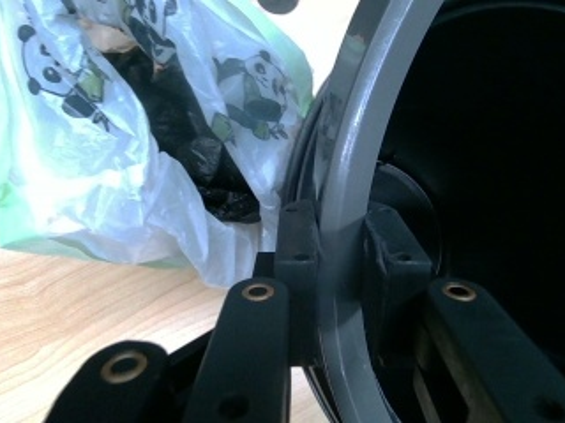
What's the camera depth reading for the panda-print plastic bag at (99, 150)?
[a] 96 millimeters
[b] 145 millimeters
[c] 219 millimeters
c
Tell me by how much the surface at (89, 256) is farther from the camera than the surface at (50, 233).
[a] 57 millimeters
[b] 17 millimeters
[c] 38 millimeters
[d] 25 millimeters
c
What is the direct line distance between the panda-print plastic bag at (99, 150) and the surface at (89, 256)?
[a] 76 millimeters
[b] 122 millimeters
a
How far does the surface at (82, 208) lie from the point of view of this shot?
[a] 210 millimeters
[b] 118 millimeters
a
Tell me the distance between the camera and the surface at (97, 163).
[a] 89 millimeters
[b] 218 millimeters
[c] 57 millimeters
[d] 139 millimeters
b
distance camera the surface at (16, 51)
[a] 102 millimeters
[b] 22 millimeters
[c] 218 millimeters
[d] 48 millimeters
c
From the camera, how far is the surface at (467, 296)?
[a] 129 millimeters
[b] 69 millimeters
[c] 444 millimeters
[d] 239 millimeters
b
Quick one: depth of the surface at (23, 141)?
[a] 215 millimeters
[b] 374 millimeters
a
